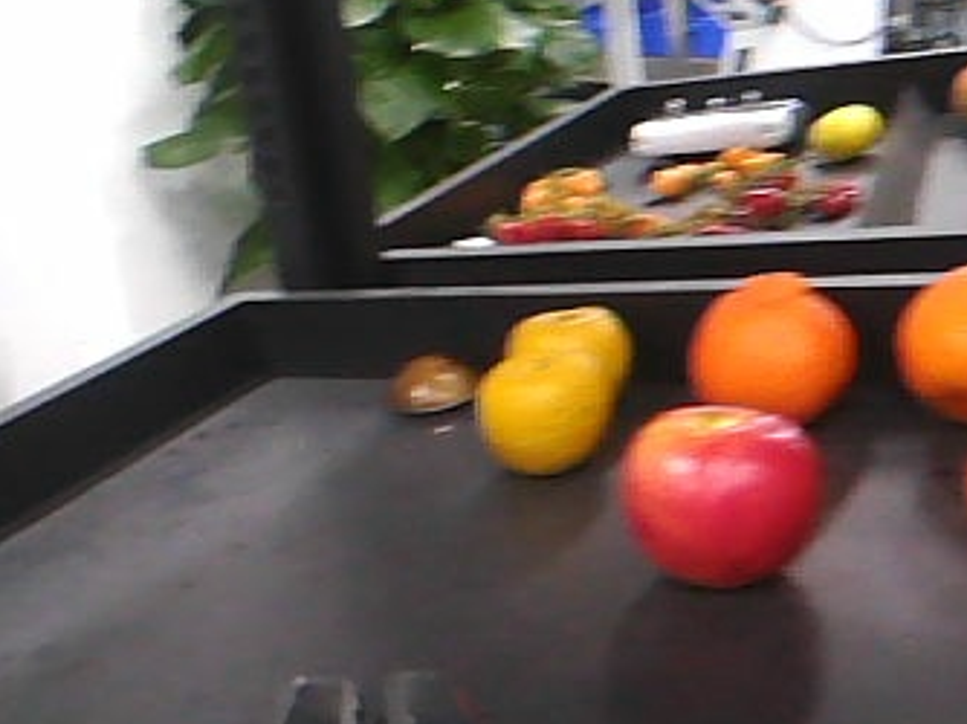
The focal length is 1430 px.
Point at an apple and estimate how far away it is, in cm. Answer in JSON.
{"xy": [722, 479], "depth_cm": 68.9}
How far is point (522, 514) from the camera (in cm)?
85.6
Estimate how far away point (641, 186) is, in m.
1.586
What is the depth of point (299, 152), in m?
1.166
